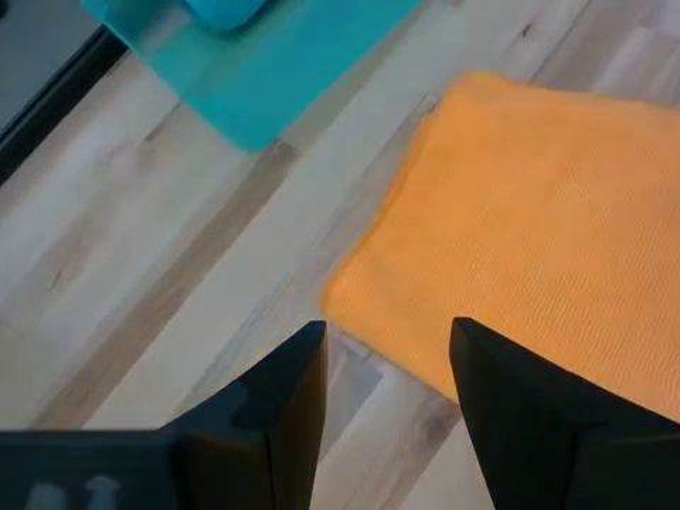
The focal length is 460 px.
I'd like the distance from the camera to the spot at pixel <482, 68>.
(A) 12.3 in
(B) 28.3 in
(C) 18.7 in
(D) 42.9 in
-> A
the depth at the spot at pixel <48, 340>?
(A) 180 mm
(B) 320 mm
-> B
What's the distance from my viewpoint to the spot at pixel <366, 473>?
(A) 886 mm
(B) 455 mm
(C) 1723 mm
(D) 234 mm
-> D
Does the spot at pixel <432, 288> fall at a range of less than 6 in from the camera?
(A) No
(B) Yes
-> A
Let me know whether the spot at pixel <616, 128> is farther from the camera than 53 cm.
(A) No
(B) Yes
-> A
